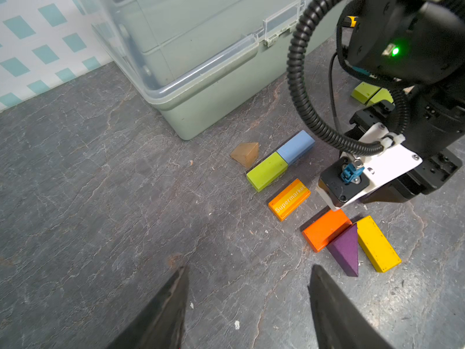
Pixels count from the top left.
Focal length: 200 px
The separation between the fingertips and the purple triangular prism at <343, 247> measures 184 mm.
The approach depth from the fingertips to the yellow block at <383, 257> is about 105 mm.
The orange block at <333, 223> is positioned to the gripper's right.
The side offset from the fingertips to the yellow block at <383, 257> works out to 167 mm right.
